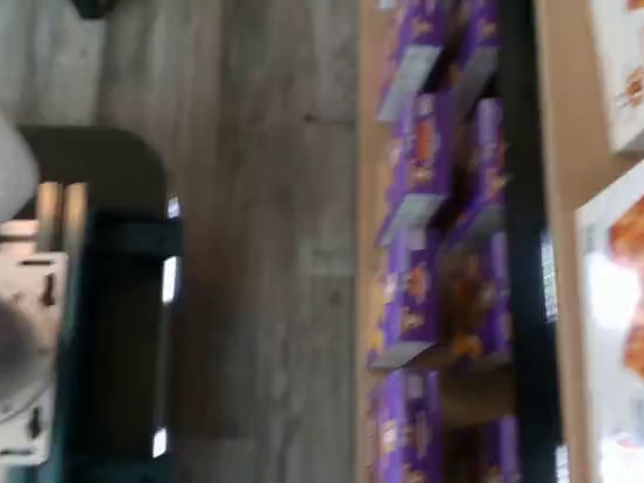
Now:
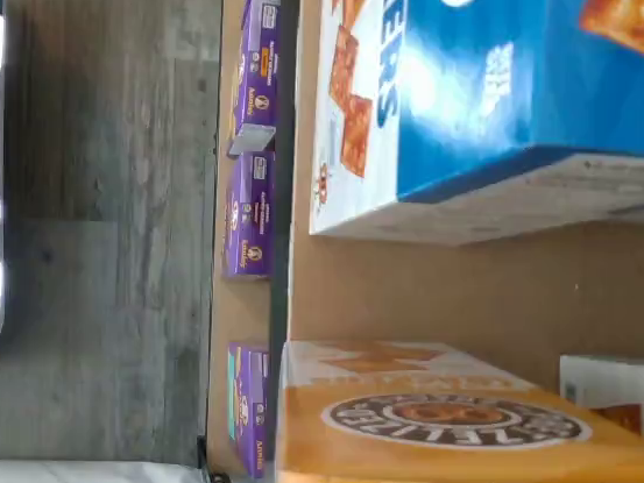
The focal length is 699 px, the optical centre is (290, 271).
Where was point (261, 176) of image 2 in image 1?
[419, 394]
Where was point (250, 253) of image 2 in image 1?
[413, 478]
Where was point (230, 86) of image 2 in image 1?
[368, 298]
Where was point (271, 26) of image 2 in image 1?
[420, 250]
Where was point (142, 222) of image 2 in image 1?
[279, 439]
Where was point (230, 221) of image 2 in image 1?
[380, 440]
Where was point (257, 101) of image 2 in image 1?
[412, 319]
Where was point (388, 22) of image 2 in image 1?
out of view
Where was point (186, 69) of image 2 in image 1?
[320, 284]
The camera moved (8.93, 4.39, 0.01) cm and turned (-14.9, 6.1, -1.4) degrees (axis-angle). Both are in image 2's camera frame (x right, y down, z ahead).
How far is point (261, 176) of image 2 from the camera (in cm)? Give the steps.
Match in image 1: (419, 394)
Lens distortion: small
Without the rotation = (419, 394) rotated by (14.9, -6.1, 1.4) degrees = (341, 212)
Parallax in x = 341 − 261 = 80 px
Pixels from centre = 341 − 290 = 51 px
Depth = (focal length × move right − pixels from centre × move ahead) ÷ parallax = (699 × 8.93 − 51 × 0.01) ÷ 80 = (6242.07 − 0.51) ÷ 80 = 6241.56 ÷ 80 = 78.0 cm
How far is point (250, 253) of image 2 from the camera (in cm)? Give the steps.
Match in image 1: (413, 478)
Lens distortion: small
Without the rotation = (413, 478) rotated by (14.9, -6.1, 1.4) degrees = (331, 291)
Parallax in x = 331 − 250 = 81 px
Pixels from centre = 331 − 290 = 41 px
Depth = (focal length × move right − pixels from centre × move ahead) ÷ parallax = (699 × 8.93 − 41 × 0.01) ÷ 81 = (6242.07 − 0.41) ÷ 81 = 6241.66 ÷ 81 = 77.1 cm
